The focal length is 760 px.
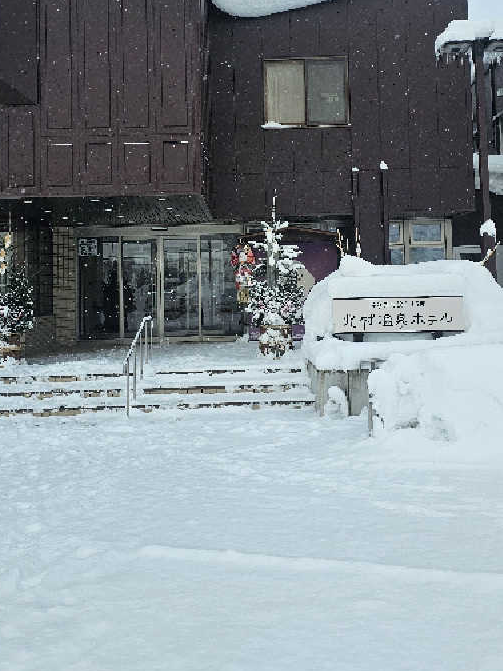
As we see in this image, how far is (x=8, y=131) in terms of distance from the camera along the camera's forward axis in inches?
473

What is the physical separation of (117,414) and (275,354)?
361 centimetres

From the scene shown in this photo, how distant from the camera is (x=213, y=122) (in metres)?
15.0

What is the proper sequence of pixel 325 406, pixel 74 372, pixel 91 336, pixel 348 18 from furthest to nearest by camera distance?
pixel 91 336 > pixel 348 18 > pixel 74 372 > pixel 325 406

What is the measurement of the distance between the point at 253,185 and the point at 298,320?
363 centimetres

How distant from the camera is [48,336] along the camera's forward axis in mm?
16557

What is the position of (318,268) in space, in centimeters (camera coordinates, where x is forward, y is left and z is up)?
(1801, -159, 159)

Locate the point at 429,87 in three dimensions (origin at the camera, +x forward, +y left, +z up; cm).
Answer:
(1470, -354, 491)

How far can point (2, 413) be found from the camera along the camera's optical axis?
9.38m

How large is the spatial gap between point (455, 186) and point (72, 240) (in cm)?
850

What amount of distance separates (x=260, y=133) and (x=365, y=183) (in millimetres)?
2348

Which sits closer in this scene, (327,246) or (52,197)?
(52,197)

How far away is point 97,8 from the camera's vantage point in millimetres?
11897

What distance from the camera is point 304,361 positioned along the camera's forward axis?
11.0 metres

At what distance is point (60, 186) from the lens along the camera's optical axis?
12.1 m

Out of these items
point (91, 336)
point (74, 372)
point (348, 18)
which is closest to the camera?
point (74, 372)

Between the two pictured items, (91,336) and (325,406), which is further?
(91,336)

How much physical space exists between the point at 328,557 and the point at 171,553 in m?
0.89

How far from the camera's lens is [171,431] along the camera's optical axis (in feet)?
27.2

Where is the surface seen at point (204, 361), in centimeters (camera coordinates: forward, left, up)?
(1198, 73, -40)

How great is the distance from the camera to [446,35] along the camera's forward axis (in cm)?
1208

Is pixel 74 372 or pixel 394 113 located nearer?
pixel 74 372

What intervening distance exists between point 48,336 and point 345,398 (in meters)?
9.65
